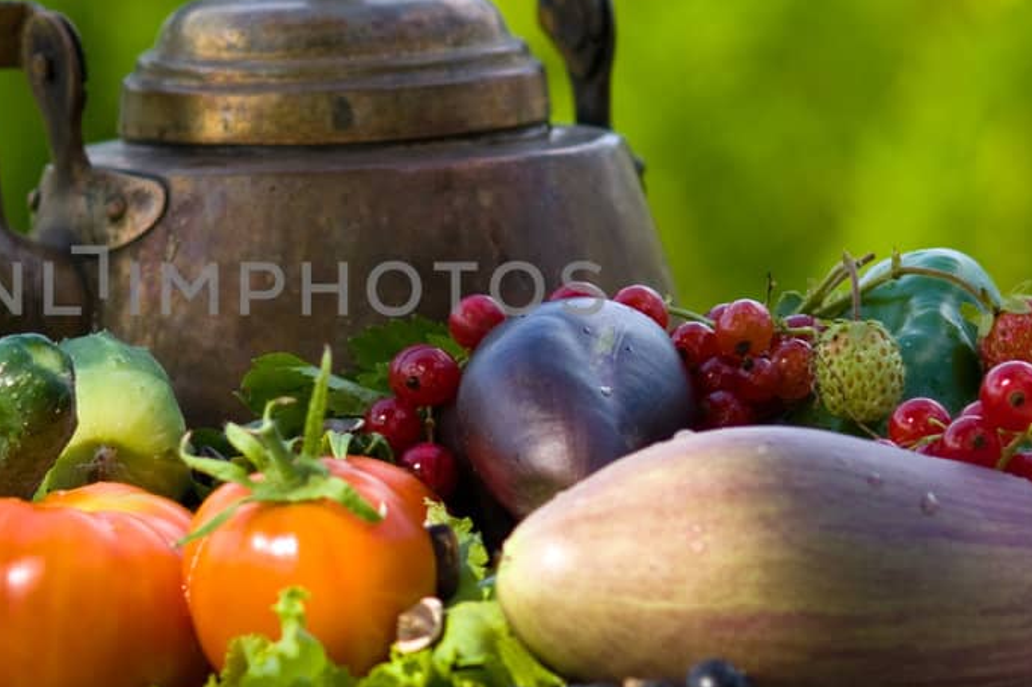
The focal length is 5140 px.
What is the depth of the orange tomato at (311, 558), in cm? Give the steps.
Opposite edges: (182, 566), (438, 566)
Actual size ≈ 5.4 cm
Apparent size = 438 - 182 = 256 px
Distance from the camera = focal length · actual size / apparent size = 5140 · 5.4 / 256 = 108.4 cm
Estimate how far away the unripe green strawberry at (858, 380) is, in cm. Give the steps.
Opposite edges: (858, 319), (859, 426)
Actual size ≈ 2.4 cm
Apparent size = √((859 - 858)² + (426 - 319)²) = 107 px
Distance from the camera = focal length · actual size / apparent size = 5140 · 2.4 / 107 = 115.3 cm
